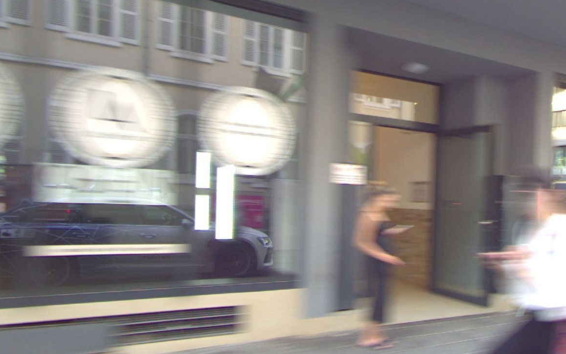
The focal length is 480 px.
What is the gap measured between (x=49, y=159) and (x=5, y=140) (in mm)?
311

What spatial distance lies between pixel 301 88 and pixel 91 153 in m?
1.96

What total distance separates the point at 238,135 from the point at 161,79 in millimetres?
6483

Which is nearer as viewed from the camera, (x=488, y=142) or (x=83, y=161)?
(x=83, y=161)

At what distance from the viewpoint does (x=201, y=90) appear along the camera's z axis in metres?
9.23

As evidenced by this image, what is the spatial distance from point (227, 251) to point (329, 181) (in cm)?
289

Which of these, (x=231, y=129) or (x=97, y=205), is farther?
(x=231, y=129)

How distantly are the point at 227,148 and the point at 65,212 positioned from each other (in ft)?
4.64

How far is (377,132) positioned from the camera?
871 centimetres

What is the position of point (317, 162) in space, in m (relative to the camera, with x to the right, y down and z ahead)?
(0.36, -0.14, 4.86)

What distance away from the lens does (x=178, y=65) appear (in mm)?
4383

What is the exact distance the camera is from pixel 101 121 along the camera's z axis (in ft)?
13.7

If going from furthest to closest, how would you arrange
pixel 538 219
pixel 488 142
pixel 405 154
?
pixel 405 154, pixel 488 142, pixel 538 219

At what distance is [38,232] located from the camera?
4.00 m

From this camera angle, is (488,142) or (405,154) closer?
(488,142)

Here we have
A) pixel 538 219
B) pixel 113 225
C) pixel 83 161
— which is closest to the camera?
pixel 538 219

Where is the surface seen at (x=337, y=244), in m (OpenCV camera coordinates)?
(0.58, 0.69, 5.04)

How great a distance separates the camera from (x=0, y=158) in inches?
154

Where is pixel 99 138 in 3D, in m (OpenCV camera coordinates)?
(-1.47, -0.30, 4.18)

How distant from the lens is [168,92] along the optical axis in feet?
35.4

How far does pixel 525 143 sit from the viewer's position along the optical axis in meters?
6.20

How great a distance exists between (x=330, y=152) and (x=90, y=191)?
2319mm

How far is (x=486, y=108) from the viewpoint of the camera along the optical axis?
654cm
